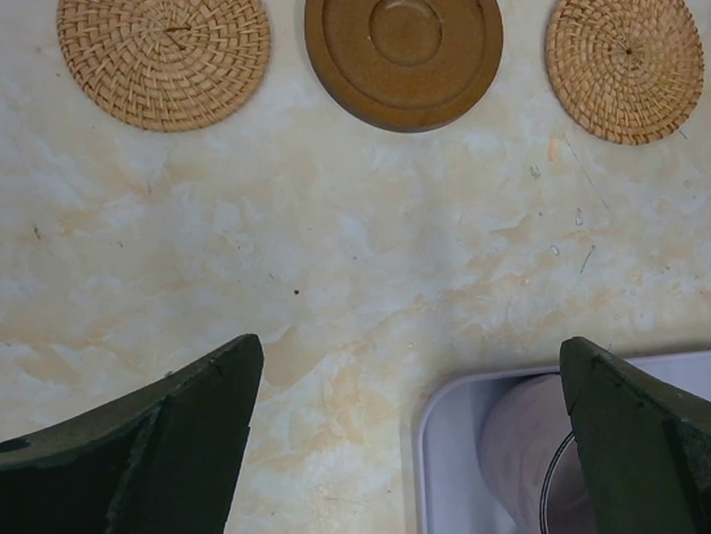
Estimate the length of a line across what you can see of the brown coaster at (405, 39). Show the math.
Actual span ≈ 10.6 cm
Edge pixels: (307, 48), (501, 48)
Span in the image = 501 - 307 = 194 px
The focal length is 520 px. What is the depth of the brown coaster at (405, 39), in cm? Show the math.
Distance from the camera = focal length * actual span / span in the image = 520 * 10.6 / 194 = 28.4 cm
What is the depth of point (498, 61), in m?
0.29
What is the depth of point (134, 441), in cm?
8.3
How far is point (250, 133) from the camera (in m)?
0.27
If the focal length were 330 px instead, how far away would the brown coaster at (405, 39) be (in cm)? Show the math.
Distance from the camera = focal length * actual span / span in the image = 330 * 10.6 / 194 = 18.0 cm
